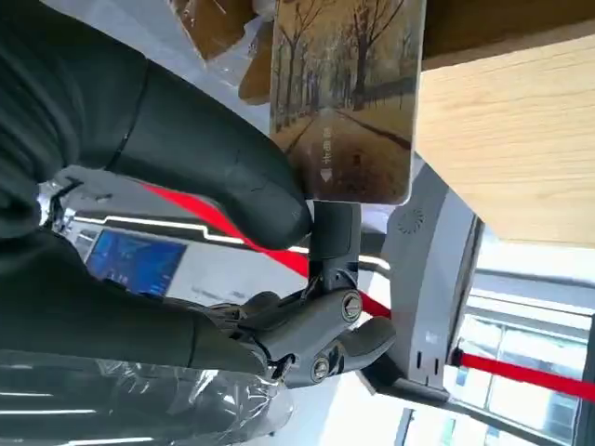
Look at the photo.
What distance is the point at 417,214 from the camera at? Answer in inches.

approx. 51.8 inches

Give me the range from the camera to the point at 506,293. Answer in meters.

approx. 3.228 meters

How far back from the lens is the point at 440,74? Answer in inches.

approx. 11.4 inches

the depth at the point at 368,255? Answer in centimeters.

approx. 336.0 centimeters

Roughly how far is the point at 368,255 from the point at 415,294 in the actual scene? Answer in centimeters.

approx. 218.3 centimeters

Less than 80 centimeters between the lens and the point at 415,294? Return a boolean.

false

